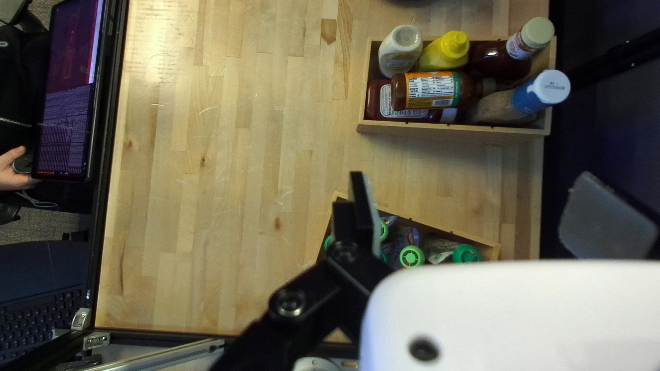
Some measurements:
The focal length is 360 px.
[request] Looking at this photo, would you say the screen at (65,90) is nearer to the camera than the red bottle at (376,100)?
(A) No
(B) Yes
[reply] A
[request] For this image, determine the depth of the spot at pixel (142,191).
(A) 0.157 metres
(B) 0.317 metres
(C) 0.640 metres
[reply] C
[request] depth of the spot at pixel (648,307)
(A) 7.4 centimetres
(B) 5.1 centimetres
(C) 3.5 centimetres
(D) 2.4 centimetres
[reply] A
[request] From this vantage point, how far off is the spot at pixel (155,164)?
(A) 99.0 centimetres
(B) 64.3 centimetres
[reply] B
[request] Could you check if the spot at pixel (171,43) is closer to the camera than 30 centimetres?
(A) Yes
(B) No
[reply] B
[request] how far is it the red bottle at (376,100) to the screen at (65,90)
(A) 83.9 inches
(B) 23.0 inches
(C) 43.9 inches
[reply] B
